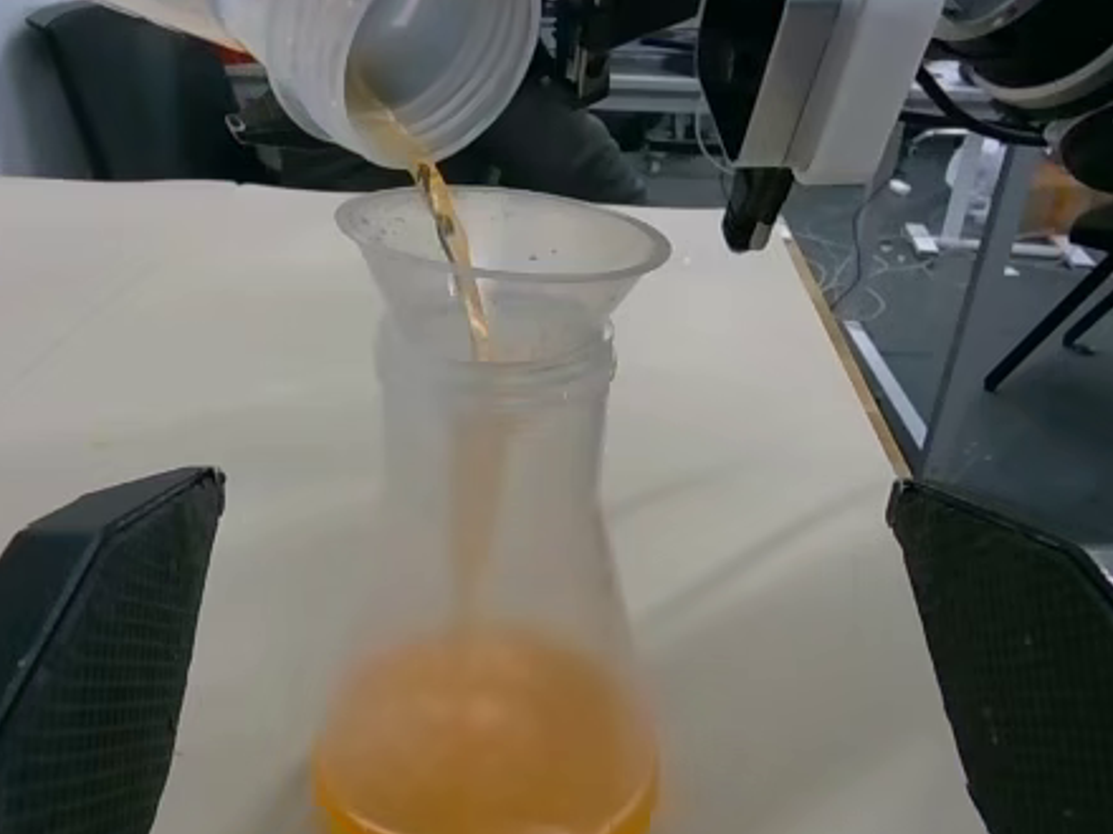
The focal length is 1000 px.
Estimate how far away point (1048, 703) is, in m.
0.074
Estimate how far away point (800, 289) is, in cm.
55.1
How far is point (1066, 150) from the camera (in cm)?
31.8
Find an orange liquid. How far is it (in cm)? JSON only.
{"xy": [464, 820], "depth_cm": 22.1}
